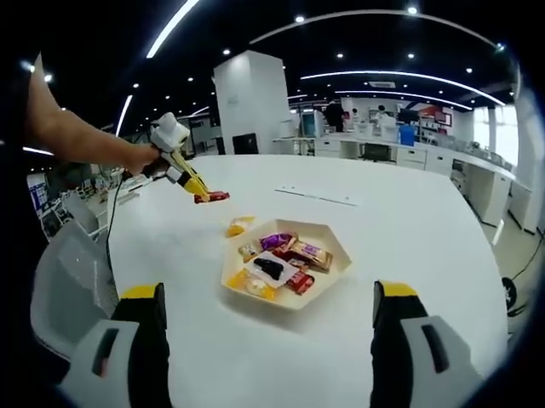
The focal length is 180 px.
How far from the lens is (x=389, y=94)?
4.630 meters

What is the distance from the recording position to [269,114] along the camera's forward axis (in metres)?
3.004

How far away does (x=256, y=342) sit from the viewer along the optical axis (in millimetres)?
177

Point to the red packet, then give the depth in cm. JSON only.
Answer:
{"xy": [213, 196], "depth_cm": 40.0}

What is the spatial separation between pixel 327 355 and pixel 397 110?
7.628m

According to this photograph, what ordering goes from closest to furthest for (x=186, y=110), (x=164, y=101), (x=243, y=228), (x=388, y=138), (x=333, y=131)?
(x=243, y=228) → (x=388, y=138) → (x=333, y=131) → (x=164, y=101) → (x=186, y=110)

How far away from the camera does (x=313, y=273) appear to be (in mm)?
271

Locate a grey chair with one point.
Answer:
(64, 288)

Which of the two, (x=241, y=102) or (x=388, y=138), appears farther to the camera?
(x=241, y=102)

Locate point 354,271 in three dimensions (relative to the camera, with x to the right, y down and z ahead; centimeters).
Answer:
(14.3, 10.9, 26.3)

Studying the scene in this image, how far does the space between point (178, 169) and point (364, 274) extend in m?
0.411

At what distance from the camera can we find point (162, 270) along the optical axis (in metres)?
0.309

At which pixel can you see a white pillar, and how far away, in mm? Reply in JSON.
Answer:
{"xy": [249, 102], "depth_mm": 2752}

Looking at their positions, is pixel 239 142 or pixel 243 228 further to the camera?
pixel 239 142

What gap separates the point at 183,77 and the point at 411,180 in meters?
4.869

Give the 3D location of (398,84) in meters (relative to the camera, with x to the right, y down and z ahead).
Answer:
(4.267, -4.051, 3.717)

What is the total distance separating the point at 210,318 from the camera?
0.699 feet

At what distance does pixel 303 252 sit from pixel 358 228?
0.169 meters

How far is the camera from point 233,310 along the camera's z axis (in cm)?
22.6

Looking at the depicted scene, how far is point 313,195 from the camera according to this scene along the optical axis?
22.12 inches
